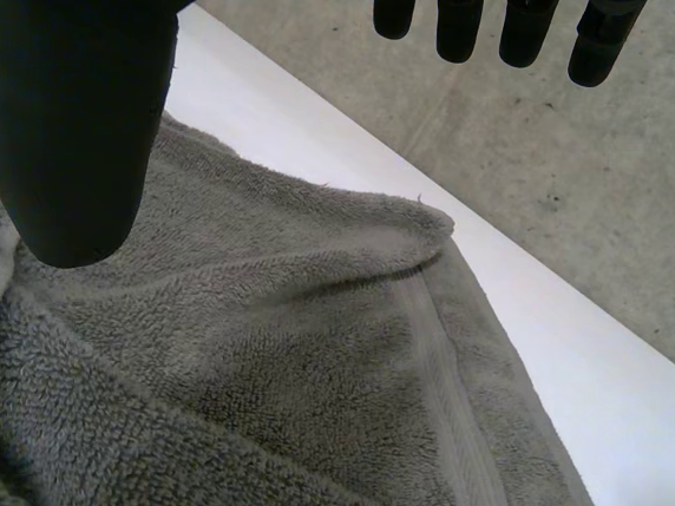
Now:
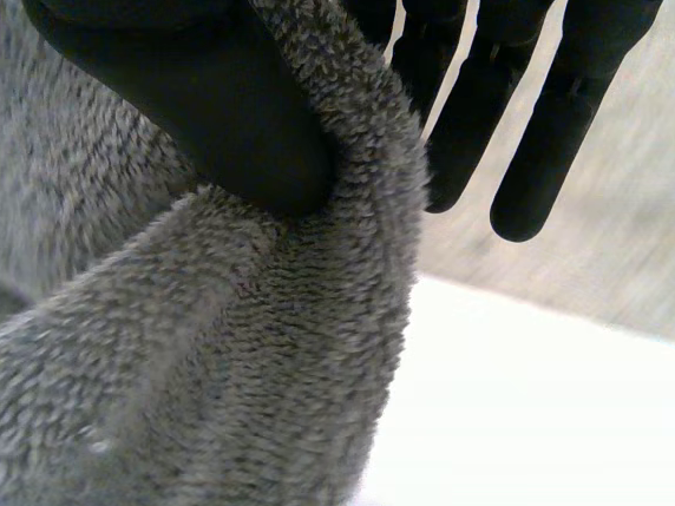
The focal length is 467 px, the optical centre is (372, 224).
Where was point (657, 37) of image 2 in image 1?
out of view
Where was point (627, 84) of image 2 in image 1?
out of view
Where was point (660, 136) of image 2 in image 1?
out of view
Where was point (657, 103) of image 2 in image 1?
out of view
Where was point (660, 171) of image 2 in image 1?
out of view
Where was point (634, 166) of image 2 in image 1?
out of view
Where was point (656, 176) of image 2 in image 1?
out of view
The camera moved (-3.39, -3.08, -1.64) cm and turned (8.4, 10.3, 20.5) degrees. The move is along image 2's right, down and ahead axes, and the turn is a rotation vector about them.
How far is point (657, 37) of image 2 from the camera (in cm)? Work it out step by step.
In image 1: out of view, so can't triangulate
Depth ≈ 54.0 cm
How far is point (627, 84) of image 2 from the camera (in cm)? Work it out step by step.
In image 1: out of view, so can't triangulate
Depth ≈ 56.1 cm
